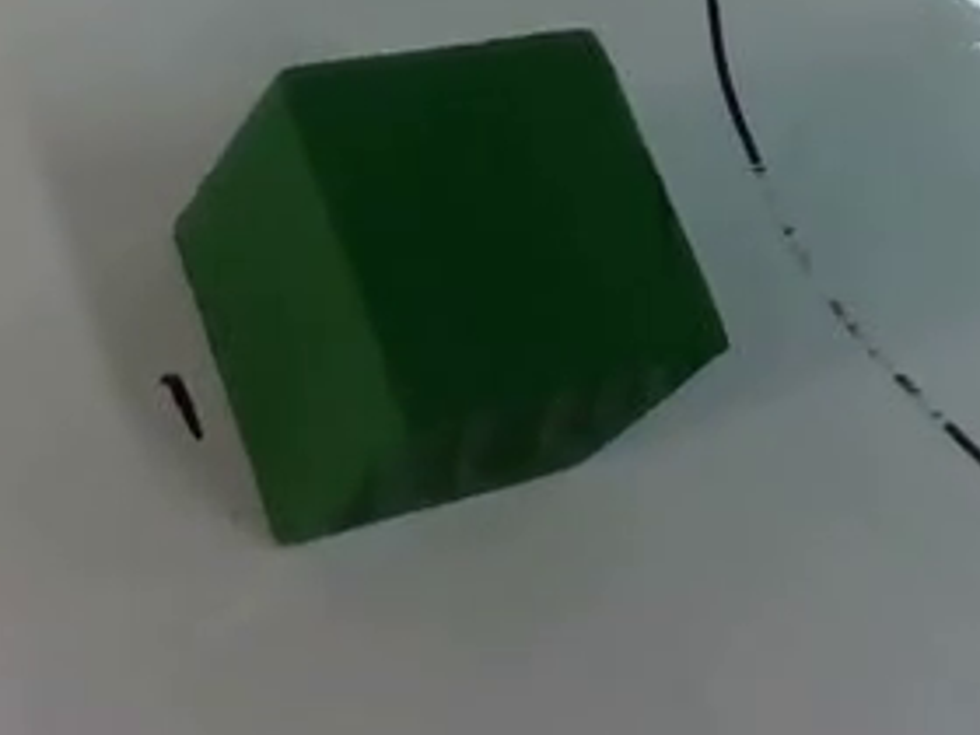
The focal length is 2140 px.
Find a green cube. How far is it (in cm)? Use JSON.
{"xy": [446, 285], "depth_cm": 26.4}
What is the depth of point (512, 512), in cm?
31.6
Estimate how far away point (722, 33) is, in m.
0.380
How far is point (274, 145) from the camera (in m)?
0.270
